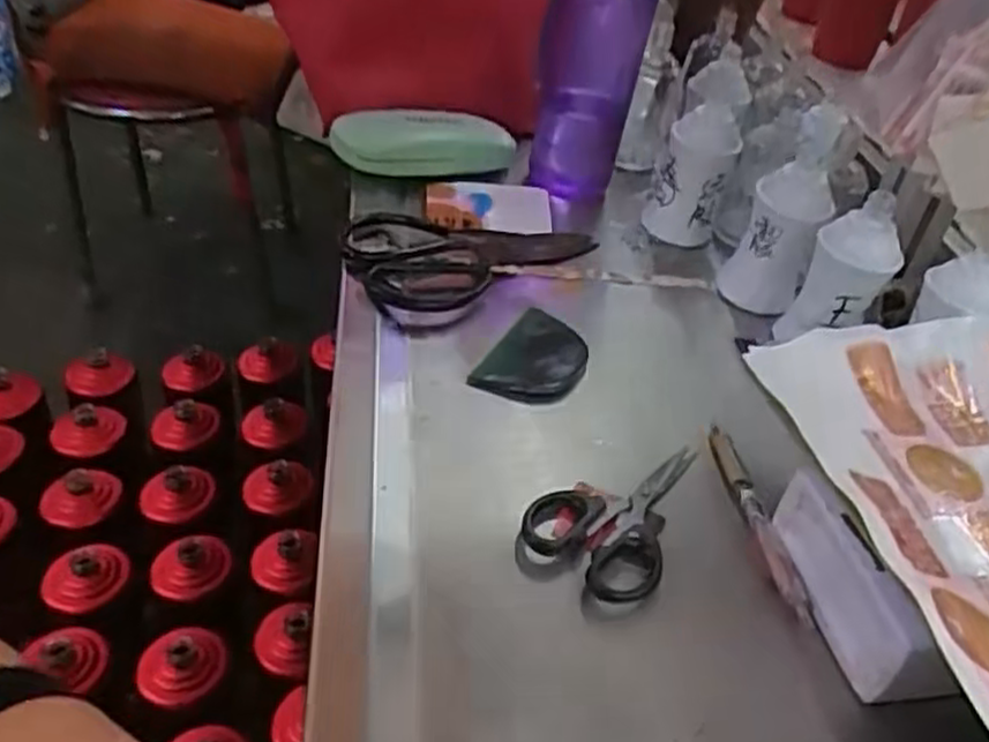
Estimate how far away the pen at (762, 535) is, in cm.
46.0
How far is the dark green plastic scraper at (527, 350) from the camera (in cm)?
54.1
